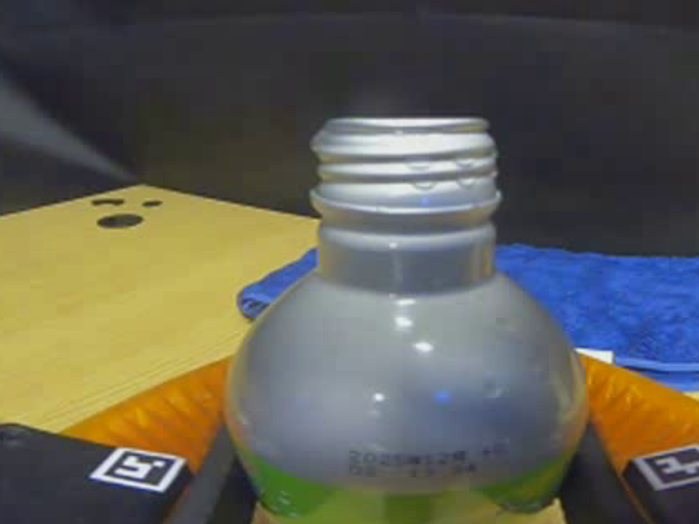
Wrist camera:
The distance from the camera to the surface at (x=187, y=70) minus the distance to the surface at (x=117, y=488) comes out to 48.1 cm.
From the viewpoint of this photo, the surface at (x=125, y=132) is 65.7 cm away.
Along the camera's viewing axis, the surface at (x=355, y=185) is 8.7 cm out.
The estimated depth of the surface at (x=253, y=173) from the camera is 59.6 cm.
